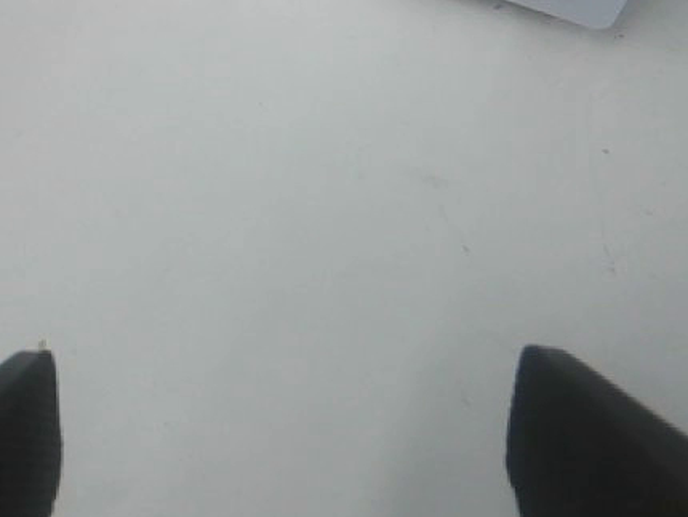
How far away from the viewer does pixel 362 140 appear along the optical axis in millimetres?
367

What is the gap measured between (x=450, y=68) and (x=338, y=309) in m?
0.13

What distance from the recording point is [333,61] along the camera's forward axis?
379 millimetres

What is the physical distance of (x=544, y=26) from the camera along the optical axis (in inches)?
15.02

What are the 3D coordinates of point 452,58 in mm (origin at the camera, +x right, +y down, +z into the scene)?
(51, -95, 378)

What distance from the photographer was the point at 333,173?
36.3 cm

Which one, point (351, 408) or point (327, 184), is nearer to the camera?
point (351, 408)

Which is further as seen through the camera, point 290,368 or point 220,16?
point 220,16

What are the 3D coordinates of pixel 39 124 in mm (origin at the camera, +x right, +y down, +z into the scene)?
(-146, -64, 372)

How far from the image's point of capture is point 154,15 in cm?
38.7

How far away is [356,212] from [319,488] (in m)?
0.12

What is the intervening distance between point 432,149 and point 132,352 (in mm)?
161

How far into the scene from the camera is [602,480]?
97mm

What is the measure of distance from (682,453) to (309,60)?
314mm

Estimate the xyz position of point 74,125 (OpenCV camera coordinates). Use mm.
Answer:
(-129, -63, 371)

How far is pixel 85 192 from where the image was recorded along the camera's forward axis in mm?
362

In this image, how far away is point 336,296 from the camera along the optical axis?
0.35 m

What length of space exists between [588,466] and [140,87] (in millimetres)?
322

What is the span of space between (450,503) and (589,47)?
0.21m

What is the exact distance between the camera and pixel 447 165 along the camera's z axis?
0.36m

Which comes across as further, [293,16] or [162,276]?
[293,16]
